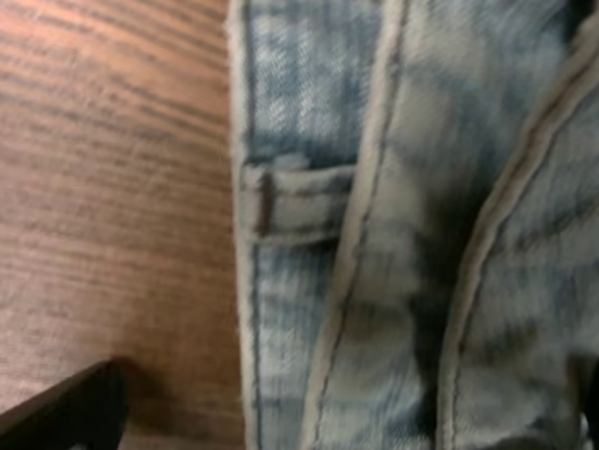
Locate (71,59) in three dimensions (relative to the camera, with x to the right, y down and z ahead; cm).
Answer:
(-4.0, -2.9, 9.0)

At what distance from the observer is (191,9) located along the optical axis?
3.51 inches

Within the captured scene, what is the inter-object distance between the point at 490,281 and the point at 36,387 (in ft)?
0.313

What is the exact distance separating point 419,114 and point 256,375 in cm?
6.4

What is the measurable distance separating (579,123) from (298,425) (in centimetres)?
8.9

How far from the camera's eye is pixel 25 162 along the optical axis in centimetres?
9.3

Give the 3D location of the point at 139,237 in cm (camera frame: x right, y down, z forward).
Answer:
(-3.1, 0.2, 9.8)

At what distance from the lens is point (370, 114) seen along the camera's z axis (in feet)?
0.300

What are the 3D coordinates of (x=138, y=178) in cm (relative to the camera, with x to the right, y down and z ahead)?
(-3.0, -0.9, 9.5)

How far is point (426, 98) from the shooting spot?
0.297 ft

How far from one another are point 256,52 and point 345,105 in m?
0.019

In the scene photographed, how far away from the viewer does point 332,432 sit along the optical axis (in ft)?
0.353

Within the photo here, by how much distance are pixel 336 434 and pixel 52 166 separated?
8.0 centimetres

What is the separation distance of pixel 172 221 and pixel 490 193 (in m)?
0.065

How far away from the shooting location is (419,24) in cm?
8.8

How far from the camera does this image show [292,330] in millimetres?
102

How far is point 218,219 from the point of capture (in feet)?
0.323

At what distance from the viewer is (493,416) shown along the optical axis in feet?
0.342
